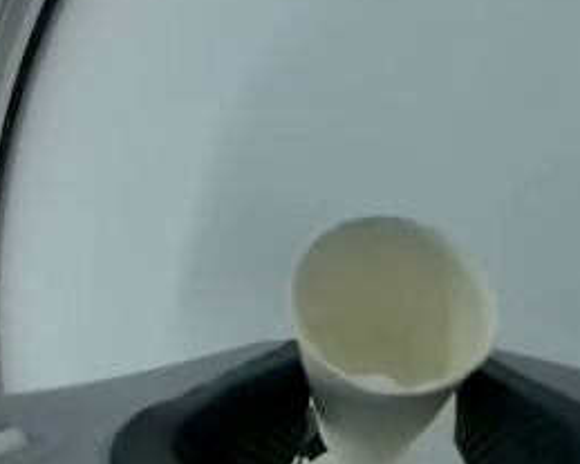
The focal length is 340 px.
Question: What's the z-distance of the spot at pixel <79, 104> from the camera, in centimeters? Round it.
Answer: 60 centimeters

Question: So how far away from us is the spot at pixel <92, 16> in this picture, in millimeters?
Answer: 648 millimeters

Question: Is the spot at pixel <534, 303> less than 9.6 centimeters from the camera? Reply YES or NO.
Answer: NO

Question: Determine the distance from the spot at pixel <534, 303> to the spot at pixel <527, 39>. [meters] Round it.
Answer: 0.16 meters

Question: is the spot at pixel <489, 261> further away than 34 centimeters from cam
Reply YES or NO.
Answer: NO

